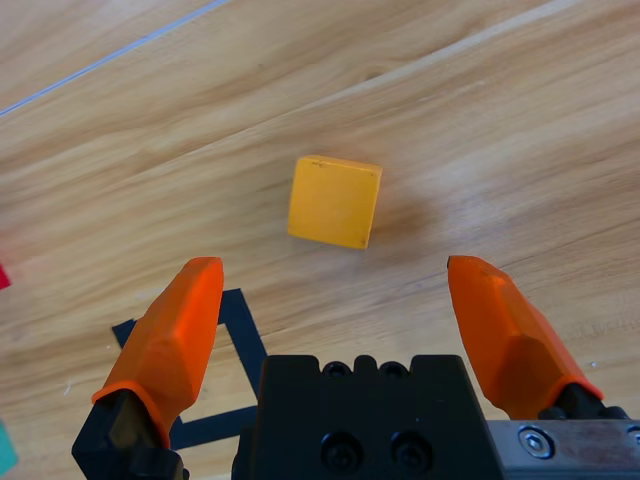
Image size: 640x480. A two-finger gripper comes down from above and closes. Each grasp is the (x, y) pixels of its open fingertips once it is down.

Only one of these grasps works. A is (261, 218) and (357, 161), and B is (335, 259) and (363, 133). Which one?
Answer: B

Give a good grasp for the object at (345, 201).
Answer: [[283, 186], [396, 207]]

